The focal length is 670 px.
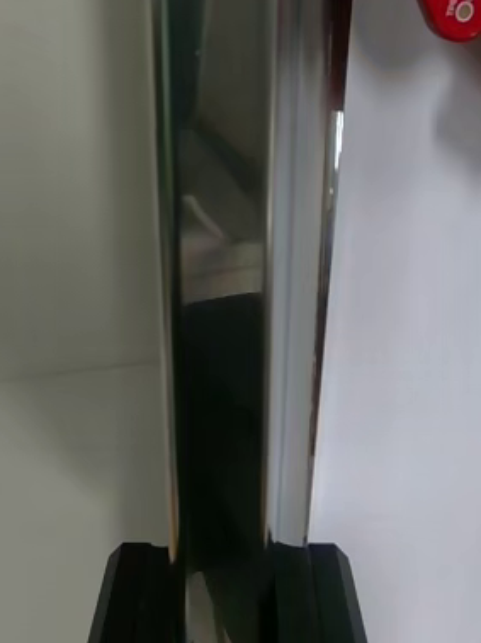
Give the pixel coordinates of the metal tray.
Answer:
(240, 118)

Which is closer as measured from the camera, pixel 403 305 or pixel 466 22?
pixel 466 22

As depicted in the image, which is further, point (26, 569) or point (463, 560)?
point (463, 560)

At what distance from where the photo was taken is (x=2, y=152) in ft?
0.285

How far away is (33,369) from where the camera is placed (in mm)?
103

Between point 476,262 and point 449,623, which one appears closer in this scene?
point 476,262

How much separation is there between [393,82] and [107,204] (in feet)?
0.146

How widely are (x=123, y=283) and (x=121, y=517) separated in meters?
0.044

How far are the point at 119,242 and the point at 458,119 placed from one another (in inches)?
2.09

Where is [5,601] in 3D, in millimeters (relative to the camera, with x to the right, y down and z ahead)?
(-41, 49, 124)

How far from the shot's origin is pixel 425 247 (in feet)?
0.349

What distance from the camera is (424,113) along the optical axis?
0.315 ft

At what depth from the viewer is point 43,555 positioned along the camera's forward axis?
0.119 m

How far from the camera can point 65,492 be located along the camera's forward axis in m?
0.115

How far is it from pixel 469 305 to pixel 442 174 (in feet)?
0.079

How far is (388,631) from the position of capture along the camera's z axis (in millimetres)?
148

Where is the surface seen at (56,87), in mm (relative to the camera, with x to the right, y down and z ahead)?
(-24, -30, 84)

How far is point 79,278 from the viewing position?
0.097 meters
